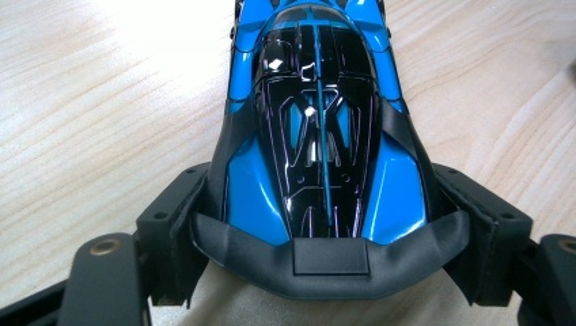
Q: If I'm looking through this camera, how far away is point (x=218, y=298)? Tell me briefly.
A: 93 mm, roughly.
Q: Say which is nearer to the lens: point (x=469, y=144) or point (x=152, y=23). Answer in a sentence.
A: That's point (x=469, y=144).
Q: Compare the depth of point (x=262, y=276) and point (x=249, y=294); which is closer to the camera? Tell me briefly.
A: Looks like point (x=262, y=276).
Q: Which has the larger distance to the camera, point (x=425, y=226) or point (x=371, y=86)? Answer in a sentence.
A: It would be point (x=371, y=86).
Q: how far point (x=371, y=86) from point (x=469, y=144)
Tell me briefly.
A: 65 mm or so.
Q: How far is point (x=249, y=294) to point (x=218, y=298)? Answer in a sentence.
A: That's roughly 10 mm.
